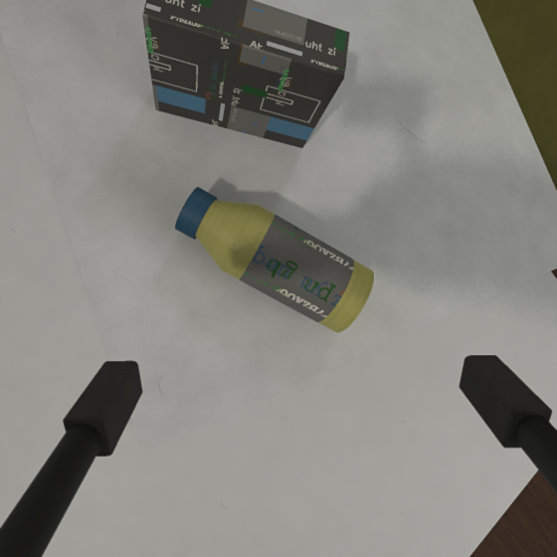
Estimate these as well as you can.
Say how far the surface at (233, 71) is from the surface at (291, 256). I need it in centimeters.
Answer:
roughly 11.1 centimetres
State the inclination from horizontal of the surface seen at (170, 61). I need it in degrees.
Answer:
roughly 90°
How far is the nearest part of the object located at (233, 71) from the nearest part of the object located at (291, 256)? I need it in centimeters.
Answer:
roughly 6.0 centimetres
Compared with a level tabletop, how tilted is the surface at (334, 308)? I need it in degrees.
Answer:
roughly 41°
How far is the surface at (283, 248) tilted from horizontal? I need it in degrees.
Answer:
roughly 1°
